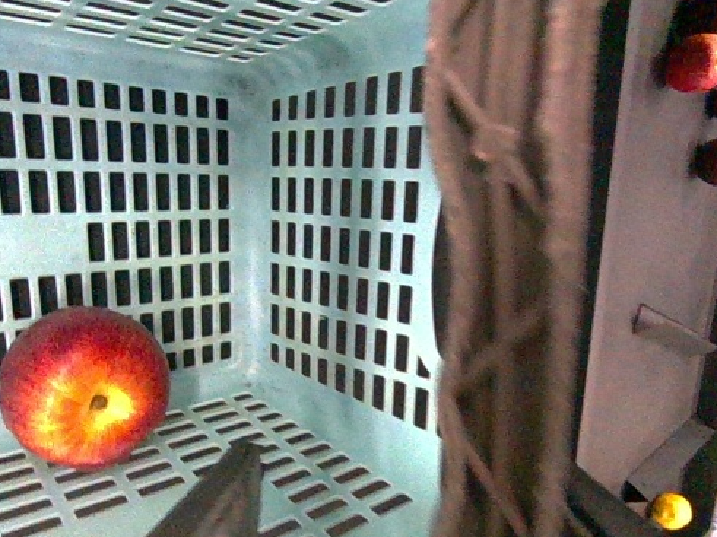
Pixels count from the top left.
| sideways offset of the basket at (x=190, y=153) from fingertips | 9.4 cm to the left. |
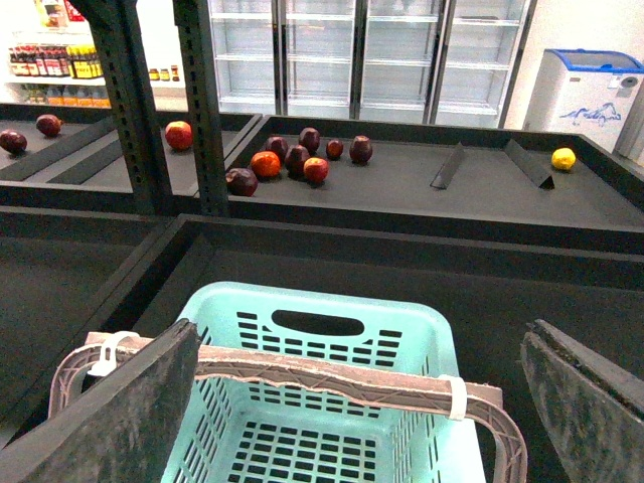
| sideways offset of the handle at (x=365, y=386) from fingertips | 1.6 cm to the right. |
